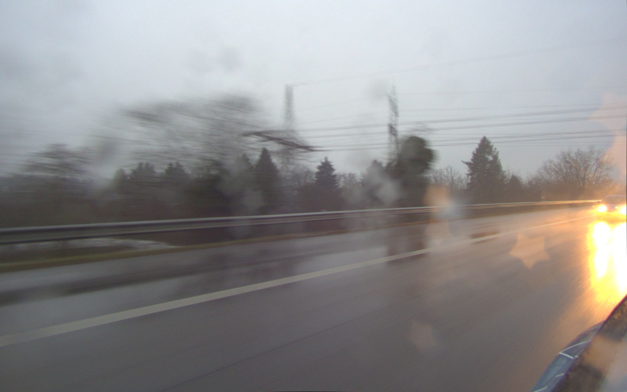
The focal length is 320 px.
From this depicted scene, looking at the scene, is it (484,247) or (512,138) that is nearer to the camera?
(484,247)

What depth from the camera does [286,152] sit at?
17.9 metres

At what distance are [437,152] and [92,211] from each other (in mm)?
19626

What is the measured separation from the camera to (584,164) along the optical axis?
64.4m

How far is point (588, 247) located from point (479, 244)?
9.72 ft

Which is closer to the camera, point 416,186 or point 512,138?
point 416,186

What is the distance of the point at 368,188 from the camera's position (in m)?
76.3

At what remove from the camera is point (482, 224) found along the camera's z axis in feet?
48.4

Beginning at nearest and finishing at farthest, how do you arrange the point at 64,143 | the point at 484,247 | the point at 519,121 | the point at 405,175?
the point at 484,247 → the point at 405,175 → the point at 519,121 → the point at 64,143

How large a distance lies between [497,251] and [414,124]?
1579 cm

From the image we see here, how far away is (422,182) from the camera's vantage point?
2207cm

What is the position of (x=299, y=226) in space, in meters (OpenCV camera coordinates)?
(-0.48, 1.64, 16.07)

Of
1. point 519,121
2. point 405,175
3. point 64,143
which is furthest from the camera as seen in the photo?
point 64,143

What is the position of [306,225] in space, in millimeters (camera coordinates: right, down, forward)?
(-143, 1517, 15392)

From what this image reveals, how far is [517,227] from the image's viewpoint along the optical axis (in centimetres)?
1351

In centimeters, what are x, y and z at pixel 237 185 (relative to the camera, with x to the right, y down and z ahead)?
(-468, -42, 2113)

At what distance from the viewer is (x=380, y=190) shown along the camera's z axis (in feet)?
243

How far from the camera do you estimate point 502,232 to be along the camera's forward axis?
12.2m

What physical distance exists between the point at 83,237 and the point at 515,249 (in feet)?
34.6

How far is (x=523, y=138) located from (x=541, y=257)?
41.0 metres

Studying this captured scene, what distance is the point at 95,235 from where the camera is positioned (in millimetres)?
7373

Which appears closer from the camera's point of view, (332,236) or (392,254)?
(332,236)

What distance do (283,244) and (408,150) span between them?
593 inches
